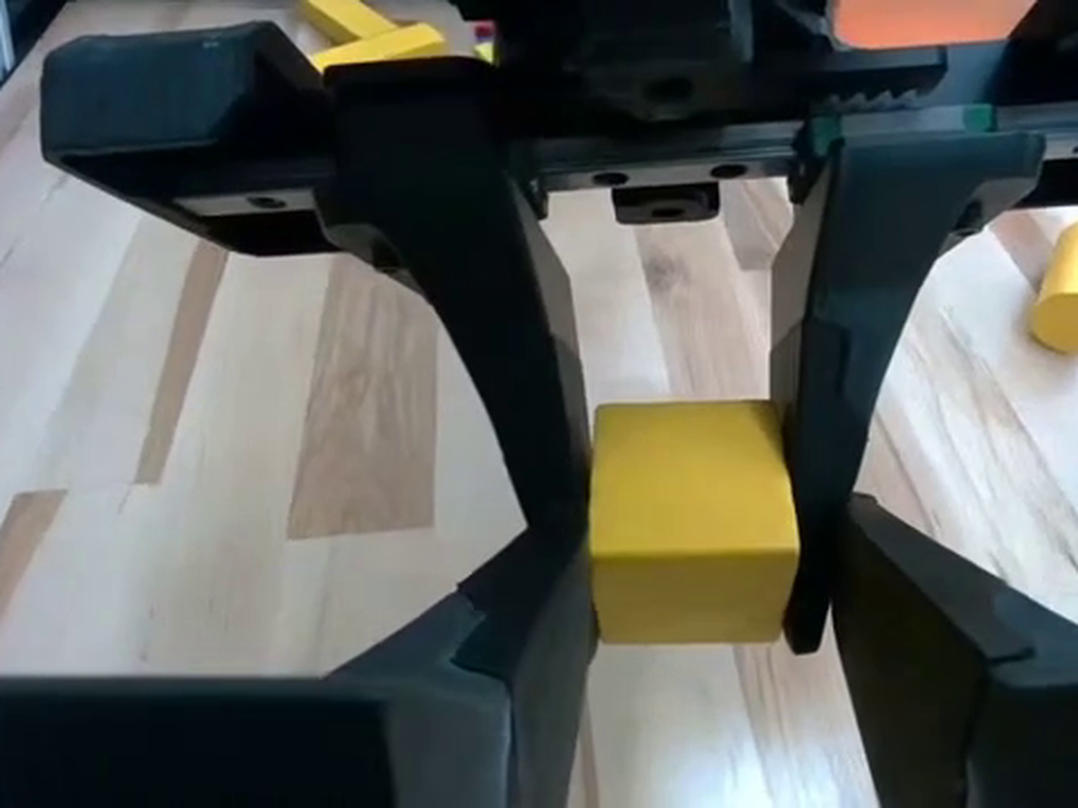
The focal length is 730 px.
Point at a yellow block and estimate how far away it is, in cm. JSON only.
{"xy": [692, 506], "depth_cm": 10.6}
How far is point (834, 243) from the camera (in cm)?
10.1
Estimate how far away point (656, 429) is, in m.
0.12
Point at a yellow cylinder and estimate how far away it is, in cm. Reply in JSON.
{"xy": [1076, 313], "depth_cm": 28.9}
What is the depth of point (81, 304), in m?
0.29
